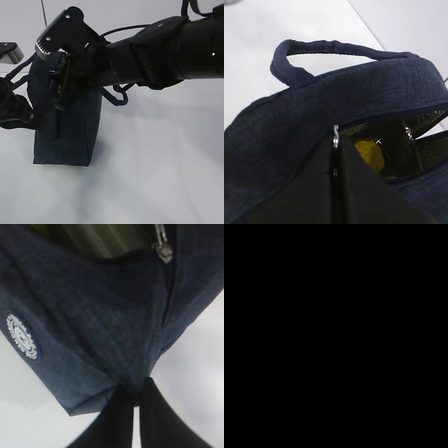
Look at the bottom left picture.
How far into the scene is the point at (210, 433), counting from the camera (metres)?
~0.273 metres

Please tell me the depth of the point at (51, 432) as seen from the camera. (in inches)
~9.5 inches

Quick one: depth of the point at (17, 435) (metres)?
~0.237 metres

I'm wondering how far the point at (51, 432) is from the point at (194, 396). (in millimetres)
~153 millimetres

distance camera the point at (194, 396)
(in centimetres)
~27.5 centimetres

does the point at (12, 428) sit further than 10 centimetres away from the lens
yes

